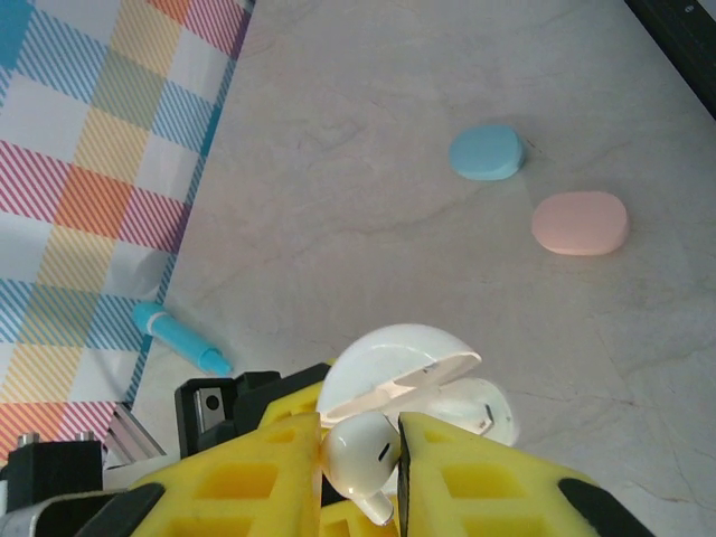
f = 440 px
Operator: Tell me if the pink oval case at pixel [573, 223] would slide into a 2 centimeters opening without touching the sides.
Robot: No.
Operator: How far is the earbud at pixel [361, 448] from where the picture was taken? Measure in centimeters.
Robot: Around 8.3 centimeters.
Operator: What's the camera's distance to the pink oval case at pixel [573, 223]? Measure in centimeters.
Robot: Around 29.2 centimeters.
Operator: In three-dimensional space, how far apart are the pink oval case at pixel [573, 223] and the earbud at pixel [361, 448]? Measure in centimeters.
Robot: Around 26.3 centimeters.
